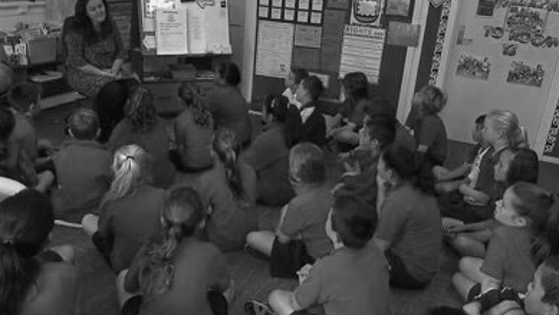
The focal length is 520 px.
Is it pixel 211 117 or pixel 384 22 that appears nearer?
pixel 211 117

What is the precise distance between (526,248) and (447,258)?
96 centimetres

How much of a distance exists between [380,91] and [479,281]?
2.88 metres

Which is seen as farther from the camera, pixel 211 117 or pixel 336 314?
pixel 211 117

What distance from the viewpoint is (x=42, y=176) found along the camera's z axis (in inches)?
119

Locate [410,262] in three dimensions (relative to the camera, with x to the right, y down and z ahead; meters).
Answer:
(0.64, 0.52, 2.59)

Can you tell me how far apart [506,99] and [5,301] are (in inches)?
183

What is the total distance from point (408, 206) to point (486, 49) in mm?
2963

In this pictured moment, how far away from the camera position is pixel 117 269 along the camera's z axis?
2408 millimetres

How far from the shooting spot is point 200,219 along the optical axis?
6.31 feet

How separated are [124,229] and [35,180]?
850 millimetres

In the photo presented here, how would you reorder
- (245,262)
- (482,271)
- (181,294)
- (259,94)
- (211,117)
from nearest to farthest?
(181,294), (482,271), (245,262), (211,117), (259,94)

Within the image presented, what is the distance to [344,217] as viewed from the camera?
1866 millimetres

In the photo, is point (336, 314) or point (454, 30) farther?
point (454, 30)

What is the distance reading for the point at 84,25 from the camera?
416 centimetres

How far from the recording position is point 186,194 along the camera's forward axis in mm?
1897

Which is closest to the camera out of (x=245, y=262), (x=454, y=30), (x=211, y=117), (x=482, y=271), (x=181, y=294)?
(x=181, y=294)

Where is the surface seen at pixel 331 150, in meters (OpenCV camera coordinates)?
(0.44, -0.06, 4.49)

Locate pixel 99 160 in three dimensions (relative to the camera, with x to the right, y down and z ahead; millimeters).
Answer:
(-989, 16, 2819)

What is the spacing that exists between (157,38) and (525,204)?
3788 mm

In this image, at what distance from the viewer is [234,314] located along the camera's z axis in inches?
94.6

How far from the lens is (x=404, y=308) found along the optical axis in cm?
259

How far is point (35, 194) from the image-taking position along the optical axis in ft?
4.77
